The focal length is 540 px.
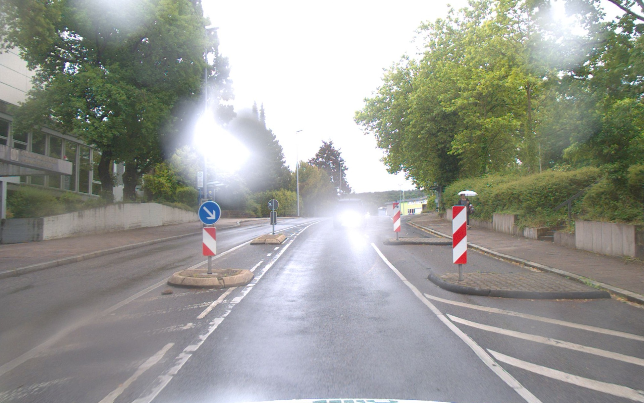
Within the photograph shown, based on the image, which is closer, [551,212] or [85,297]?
[85,297]

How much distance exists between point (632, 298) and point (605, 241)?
582 centimetres

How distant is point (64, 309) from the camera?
7742 mm

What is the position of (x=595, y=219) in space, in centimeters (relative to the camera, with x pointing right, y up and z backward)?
(705, -53, -1423)

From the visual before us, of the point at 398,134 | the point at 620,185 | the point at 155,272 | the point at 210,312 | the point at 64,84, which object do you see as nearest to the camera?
the point at 210,312

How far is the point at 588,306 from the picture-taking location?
26.1ft

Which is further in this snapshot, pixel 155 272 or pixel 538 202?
pixel 538 202

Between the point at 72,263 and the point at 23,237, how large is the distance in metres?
7.88

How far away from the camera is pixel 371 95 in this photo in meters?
41.9

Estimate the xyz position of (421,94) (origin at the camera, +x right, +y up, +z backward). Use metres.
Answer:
(6.01, 6.28, -34.53)

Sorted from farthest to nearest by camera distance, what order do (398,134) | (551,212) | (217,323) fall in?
1. (398,134)
2. (551,212)
3. (217,323)

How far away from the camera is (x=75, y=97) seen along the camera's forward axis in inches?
959

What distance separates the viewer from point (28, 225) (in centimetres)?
1923

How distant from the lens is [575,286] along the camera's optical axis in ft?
29.4

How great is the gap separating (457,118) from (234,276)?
98.8ft

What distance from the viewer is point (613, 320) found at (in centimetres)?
693

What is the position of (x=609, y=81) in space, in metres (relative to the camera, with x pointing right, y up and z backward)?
(8.08, 3.19, -15.53)

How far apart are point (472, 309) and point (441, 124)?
3057 cm

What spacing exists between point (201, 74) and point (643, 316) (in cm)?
2173

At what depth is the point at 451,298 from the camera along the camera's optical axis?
31.2ft

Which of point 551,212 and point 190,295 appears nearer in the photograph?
point 190,295

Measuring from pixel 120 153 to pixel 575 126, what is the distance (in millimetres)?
21031

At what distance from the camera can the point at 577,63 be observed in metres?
16.1
